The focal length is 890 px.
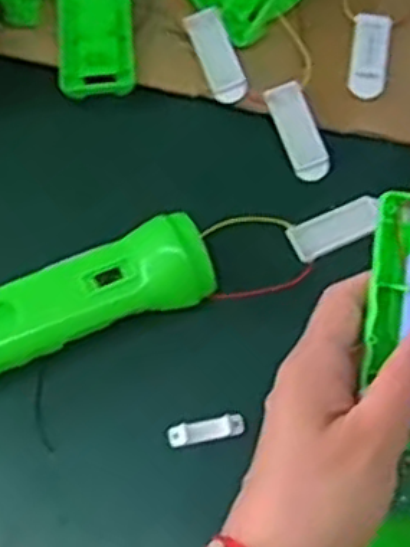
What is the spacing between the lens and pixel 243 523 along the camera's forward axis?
1.078 feet

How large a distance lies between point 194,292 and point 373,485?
17.8 centimetres

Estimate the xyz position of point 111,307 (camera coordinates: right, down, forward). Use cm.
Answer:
(-4.8, 1.7, 45.9)

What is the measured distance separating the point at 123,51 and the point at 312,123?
0.119 metres

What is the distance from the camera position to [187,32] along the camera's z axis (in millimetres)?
533

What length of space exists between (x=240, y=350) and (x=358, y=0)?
0.753 ft

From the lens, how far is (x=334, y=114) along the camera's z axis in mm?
530

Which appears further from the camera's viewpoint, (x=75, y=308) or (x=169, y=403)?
(x=169, y=403)

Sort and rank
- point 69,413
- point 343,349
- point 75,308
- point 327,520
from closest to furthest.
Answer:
1. point 327,520
2. point 343,349
3. point 75,308
4. point 69,413

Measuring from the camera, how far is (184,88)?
1.749 ft

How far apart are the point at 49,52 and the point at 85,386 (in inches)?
7.83

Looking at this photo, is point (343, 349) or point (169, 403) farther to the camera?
point (169, 403)

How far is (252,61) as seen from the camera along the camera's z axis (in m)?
0.542

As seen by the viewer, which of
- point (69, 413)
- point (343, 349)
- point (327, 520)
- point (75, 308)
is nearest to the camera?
point (327, 520)

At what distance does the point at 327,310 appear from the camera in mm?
357

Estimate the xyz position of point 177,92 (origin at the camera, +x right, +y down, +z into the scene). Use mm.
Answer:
(-16, -108, 531)

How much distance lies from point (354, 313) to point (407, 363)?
37 millimetres

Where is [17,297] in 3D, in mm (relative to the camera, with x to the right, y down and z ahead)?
(-96, 12, 461)

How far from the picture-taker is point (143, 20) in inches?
21.55

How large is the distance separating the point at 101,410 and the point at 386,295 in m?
0.213

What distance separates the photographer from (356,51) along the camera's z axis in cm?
53.7

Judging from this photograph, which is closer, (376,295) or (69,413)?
(376,295)

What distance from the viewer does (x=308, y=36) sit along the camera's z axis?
0.532 meters
